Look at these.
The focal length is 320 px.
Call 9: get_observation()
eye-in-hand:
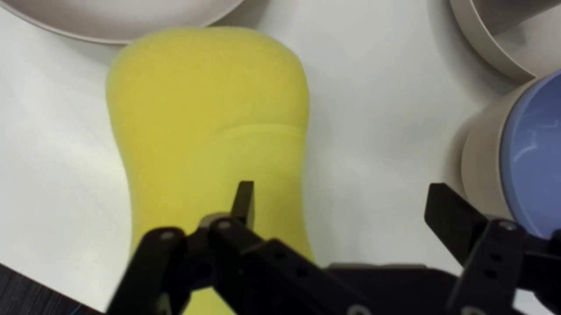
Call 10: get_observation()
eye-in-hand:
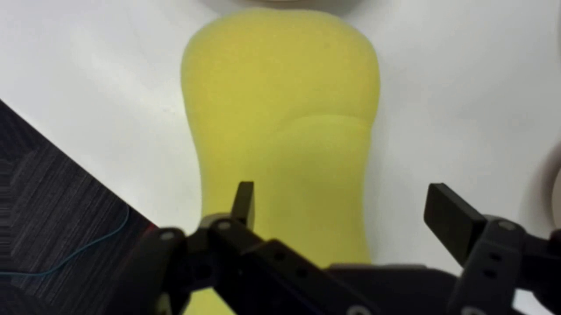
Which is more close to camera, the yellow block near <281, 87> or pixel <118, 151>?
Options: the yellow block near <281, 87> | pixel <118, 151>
the yellow block near <281, 87>
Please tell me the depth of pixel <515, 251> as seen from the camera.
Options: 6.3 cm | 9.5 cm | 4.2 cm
9.5 cm
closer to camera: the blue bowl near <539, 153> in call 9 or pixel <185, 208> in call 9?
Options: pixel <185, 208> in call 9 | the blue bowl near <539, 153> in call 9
pixel <185, 208> in call 9
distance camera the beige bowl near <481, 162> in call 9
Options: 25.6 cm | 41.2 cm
25.6 cm
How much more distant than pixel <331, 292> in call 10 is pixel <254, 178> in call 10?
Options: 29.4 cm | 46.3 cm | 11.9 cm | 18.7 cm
11.9 cm
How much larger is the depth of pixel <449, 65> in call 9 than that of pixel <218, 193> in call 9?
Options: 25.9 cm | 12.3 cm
12.3 cm
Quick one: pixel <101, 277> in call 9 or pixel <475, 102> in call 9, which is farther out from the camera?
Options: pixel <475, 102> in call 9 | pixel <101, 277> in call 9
pixel <475, 102> in call 9
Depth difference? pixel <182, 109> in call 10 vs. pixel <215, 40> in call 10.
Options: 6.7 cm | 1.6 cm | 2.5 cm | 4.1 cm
6.7 cm
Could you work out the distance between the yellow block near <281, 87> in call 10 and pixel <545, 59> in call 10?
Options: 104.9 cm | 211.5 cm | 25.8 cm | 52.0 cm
25.8 cm
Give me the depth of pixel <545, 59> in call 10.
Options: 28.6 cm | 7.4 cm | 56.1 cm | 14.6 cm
28.6 cm
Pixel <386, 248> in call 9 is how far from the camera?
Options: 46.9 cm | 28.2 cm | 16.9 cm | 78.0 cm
28.2 cm
